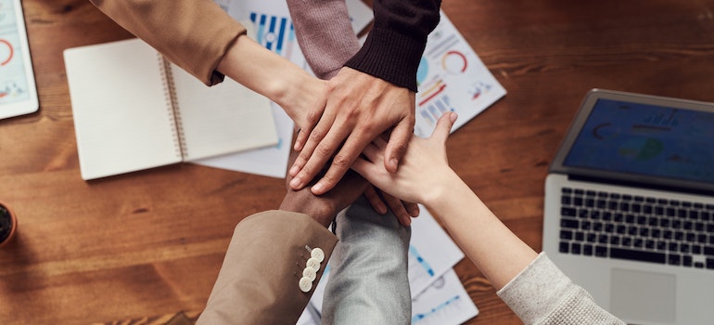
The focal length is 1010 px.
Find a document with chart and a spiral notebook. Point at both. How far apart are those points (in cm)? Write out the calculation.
Document with chart: at (452, 80), depth ~ 138.1 cm
Spiral notebook: at (155, 111), depth ~ 134.8 cm
Offset across the image ~ 40.0 cm
Depth offset = 138.1 - 134.8 = 3.3 cm
Total distance = sqrt(offset across the image**2 + depth offset**2) = sqrt(40.0**2 + 3.3**2) = 40.1 cm
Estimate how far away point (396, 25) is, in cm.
120.2
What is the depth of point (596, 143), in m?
1.24
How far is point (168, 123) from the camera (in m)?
1.35
